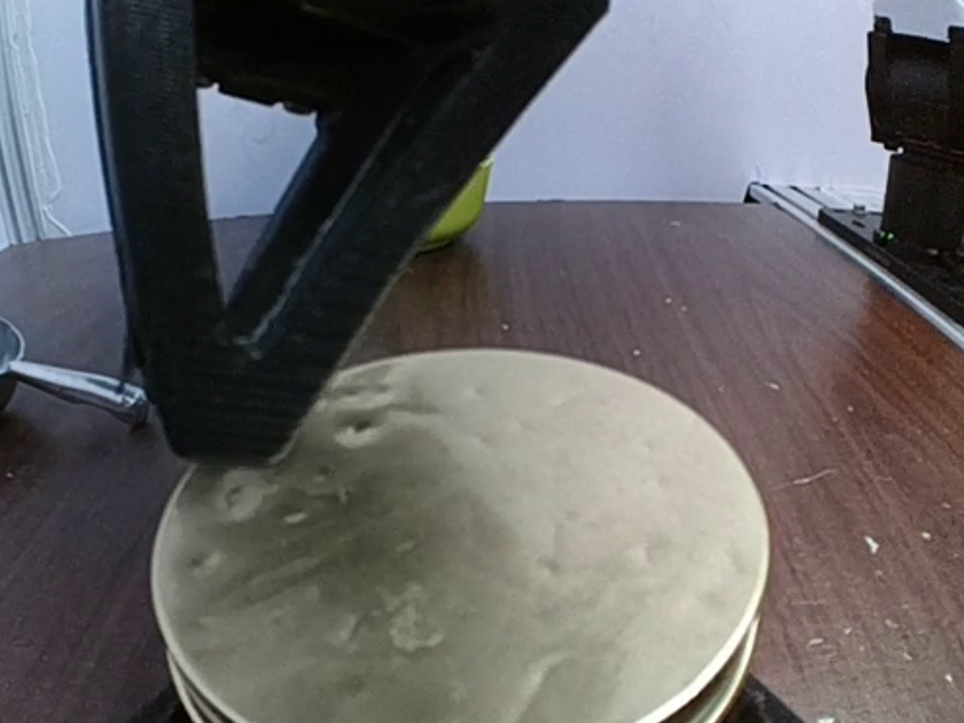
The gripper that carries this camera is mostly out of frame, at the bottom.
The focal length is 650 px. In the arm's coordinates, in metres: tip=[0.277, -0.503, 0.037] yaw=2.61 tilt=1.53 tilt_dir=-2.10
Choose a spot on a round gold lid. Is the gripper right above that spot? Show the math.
Round gold lid: pixel (500, 560)
Spot straight below the gripper: (464, 710)
Offset right in the picture: about 0.007 m
Offset up in the picture: about -0.004 m
Picture right, in the arm's axes = (cos(yaw), sin(yaw)) = (cos(2.61), sin(2.61)) = (-0.862, 0.507)
Picture up, in the arm's axes = (-sin(yaw), cos(yaw)) = (-0.507, -0.862)
Move = offset right * picture right + offset up * picture up = 0.007 * (-0.862, 0.507) + (-0.004) * (-0.507, -0.862) = (-0.004, 0.007) m
New position = tip + move = (0.277, -0.503) + (-0.004, 0.007) = (0.273, -0.496) m
Length of the move = sqrt((-0.004)^2 + 0.007^2) = 0.008 m
Lined up (within 0.02 m)? 0.008 < 0.02, so yes
